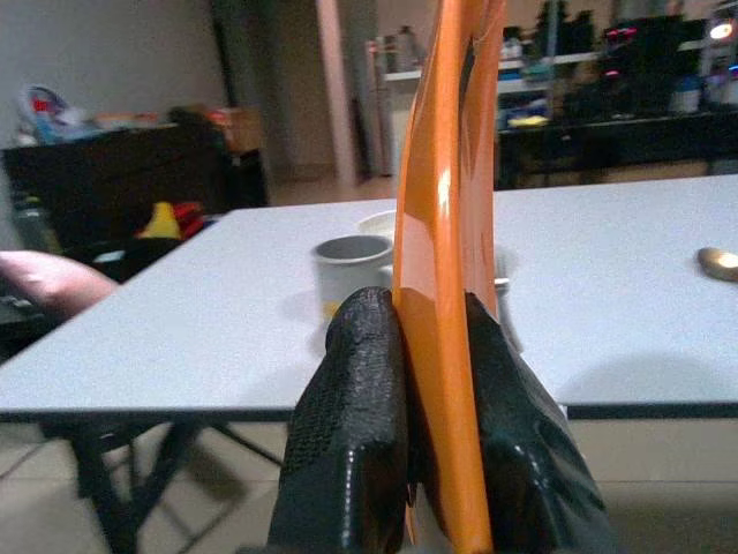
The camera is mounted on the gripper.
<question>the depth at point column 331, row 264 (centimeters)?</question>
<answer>44.2 centimeters.</answer>
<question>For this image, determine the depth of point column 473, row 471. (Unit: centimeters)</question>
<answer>5.7 centimeters.</answer>
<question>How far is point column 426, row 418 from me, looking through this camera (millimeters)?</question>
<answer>65 millimeters.</answer>
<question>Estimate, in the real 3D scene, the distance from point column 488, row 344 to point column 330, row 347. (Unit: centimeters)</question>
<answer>2.5 centimeters.</answer>
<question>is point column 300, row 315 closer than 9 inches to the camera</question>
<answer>No.</answer>
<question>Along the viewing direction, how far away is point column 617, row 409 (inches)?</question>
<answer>13.6 inches.</answer>
